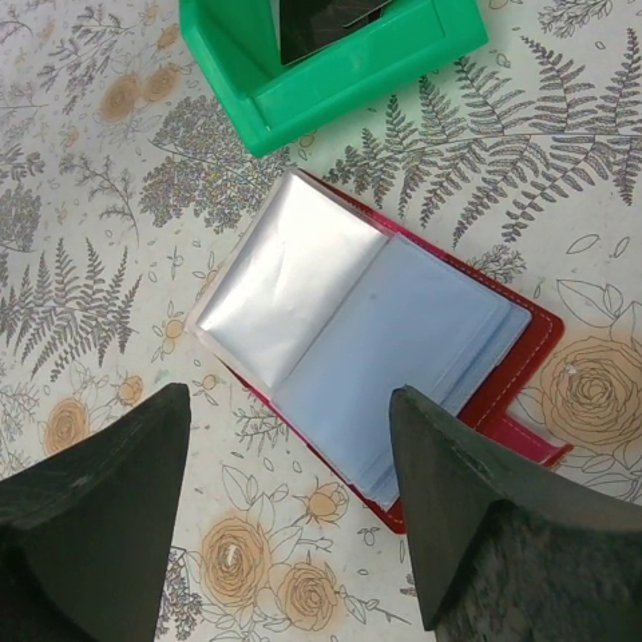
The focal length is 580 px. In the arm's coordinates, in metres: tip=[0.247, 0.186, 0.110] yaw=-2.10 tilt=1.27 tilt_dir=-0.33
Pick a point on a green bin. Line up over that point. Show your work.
Green bin: at (280, 100)
Where the gripper would land: (429, 445)
Offset right in the image ≈ -0.044 m
Offset up in the image ≈ 0.158 m
Image right, in the arm's axes = (cos(yaw), sin(yaw)) = (cos(-2.10), sin(-2.10)) = (-0.505, -0.863)
Image up, in the arm's axes = (-sin(yaw), cos(yaw)) = (0.863, -0.505)
Move = offset right * image right + offset up * image up = -0.044 * (-0.505, -0.863) + 0.158 * (0.863, -0.505) = (0.159, -0.042) m
Target = tip + move = (0.247, 0.186) + (0.159, -0.042) = (0.406, 0.144) m
Distance to move = sqrt(0.159^2 + (-0.042)^2) = 0.164 m
Lined up already (within 0.02 m)? 0.164 >= 0.02, so no
